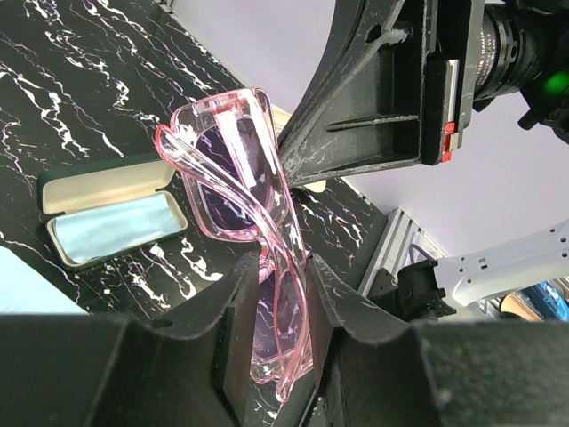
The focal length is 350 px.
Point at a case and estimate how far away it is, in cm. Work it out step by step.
Position in the image: (93, 186)
Edge pixels: (45, 225), (170, 192)
Span in the image = √((170 - 45)² + (225 - 192)²) = 129 px
True span ≈ 15.7 cm
Distance = focal length × true span / span in the image = 350 × 15.7 / 129 = 42.6 cm
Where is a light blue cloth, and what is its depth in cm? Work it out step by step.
Position in the image: (90, 235)
Edge pixels: (60, 243), (170, 210)
Span in the image = √((170 - 60)² + (243 - 210)²) = 115 px
True span ≈ 14.1 cm
Distance = focal length × true span / span in the image = 350 × 14.1 / 115 = 42.9 cm
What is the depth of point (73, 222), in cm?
40.7
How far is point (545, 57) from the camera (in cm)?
21.6
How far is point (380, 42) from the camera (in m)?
0.150
